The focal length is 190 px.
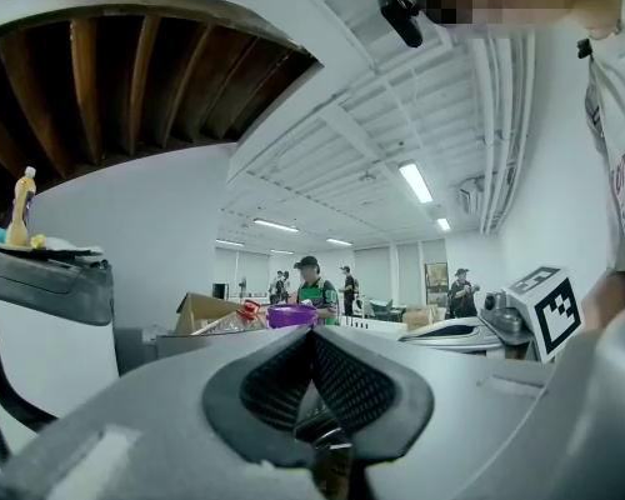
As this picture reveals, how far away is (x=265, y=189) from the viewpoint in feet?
9.916

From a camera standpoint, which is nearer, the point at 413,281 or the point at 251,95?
the point at 251,95

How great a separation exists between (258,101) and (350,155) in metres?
1.282

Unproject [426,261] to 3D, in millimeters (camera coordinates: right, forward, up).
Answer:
(3002, 4574, -350)

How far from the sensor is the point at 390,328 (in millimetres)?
2918

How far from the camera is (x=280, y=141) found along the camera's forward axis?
5.322 feet

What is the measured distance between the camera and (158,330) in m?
1.169

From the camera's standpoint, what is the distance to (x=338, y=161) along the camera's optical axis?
2.311 m

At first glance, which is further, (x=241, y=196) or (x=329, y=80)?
(x=241, y=196)

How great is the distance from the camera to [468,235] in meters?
3.937

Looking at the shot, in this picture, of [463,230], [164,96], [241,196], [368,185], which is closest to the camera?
[164,96]

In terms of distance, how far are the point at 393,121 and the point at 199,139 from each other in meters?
1.896

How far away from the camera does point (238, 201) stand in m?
3.542

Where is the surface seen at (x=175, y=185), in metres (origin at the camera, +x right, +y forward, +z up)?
(-1.189, 1.367, 0.541)

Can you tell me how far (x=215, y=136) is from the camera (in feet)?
4.976

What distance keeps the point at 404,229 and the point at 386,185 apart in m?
2.256

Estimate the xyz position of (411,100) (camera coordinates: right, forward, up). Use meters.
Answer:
(0.887, 1.265, 1.296)

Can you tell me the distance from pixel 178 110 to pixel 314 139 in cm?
138.6

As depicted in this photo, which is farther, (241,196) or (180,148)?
(241,196)

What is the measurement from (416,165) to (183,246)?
2381 mm

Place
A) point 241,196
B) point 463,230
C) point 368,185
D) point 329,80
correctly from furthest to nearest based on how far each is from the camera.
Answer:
point 463,230 → point 241,196 → point 368,185 → point 329,80

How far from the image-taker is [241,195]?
10.714ft

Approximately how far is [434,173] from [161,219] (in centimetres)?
330.0
